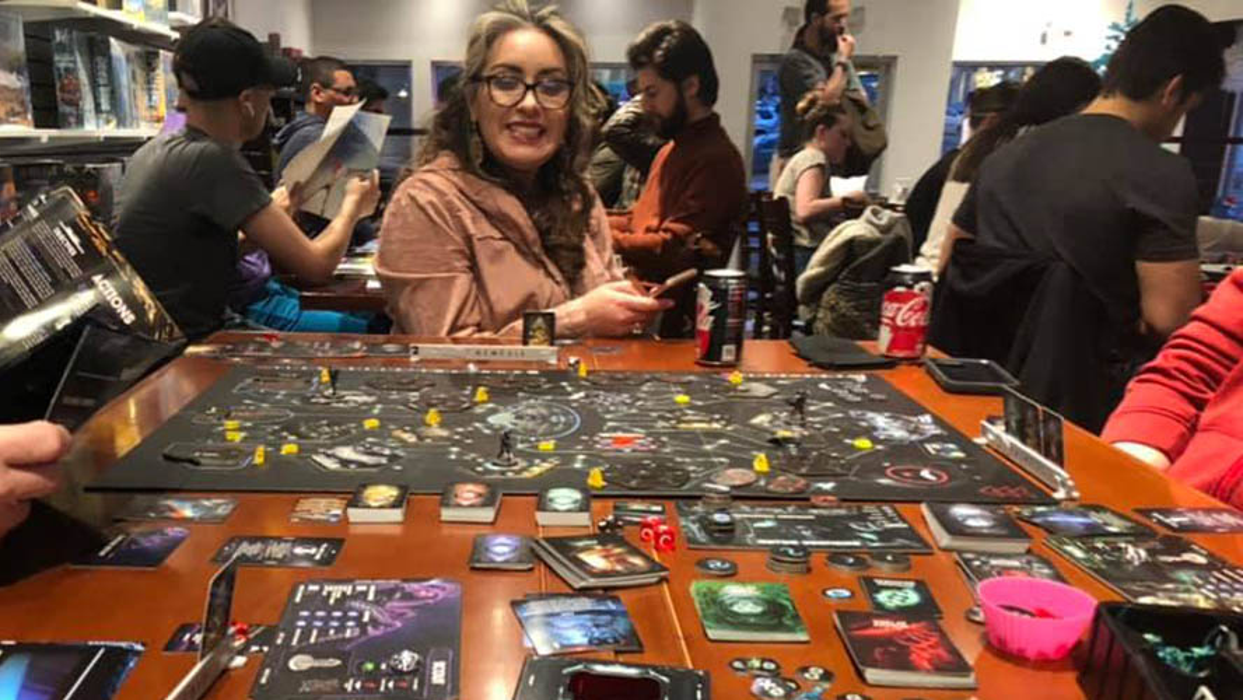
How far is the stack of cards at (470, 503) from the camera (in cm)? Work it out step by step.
Opposite edges: (440, 503), (500, 503)
True size ≈ 6.6 cm
Size in the image = 500 - 440 = 60 px
Focal length ≈ 910 px
Depth = focal length * true size / size in the image = 910 * 6.6 / 60 = 100.1 cm
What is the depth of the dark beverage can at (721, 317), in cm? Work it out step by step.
Opposite edges: (723, 268), (719, 367)
True size ≈ 18.1 cm
Size in the image = sqrt((723 - 719)^2 + (367 - 268)^2) = 99 px
Depth = focal length * true size / size in the image = 910 * 18.1 / 99 = 166.4 cm
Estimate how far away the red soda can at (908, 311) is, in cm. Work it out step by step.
Opposite edges: (910, 264), (899, 360)
True size ≈ 18.0 cm
Size in the image = sqrt((910 - 899)^2 + (360 - 264)^2) = 97 px
Depth = focal length * true size / size in the image = 910 * 18.0 / 97 = 168.9 cm
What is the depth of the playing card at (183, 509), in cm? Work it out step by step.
Opposite edges: (118, 510), (234, 509)
True size ≈ 12.8 cm
Size in the image = sqrt((234 - 118)^2 + (510 - 509)^2) = 116 px
Depth = focal length * true size / size in the image = 910 * 12.8 / 116 = 100.4 cm
